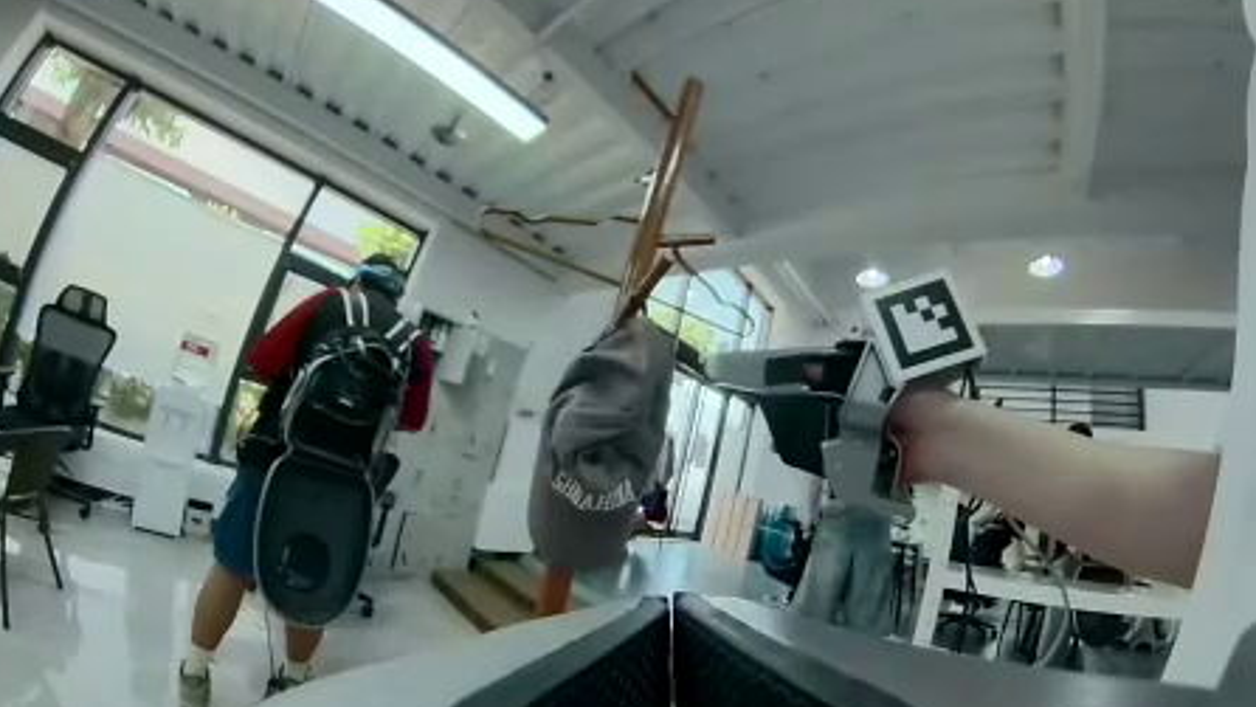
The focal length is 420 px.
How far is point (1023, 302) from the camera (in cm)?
454.7
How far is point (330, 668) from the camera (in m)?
1.362
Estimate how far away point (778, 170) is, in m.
2.341
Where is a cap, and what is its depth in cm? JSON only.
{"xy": [606, 409], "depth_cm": 48.7}
